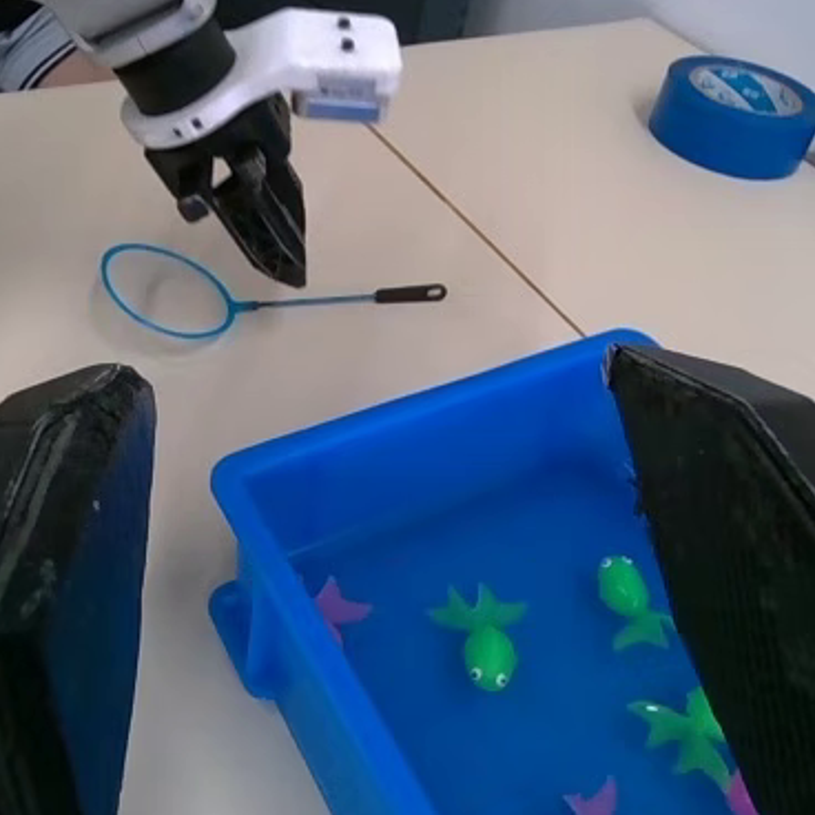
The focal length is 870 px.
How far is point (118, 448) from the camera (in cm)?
7.8
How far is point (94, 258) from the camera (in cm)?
46.2
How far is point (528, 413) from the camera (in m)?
0.347
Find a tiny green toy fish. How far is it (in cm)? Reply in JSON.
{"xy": [488, 652], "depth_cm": 30.3}
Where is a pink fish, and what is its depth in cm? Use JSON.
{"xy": [592, 811], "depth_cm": 27.0}
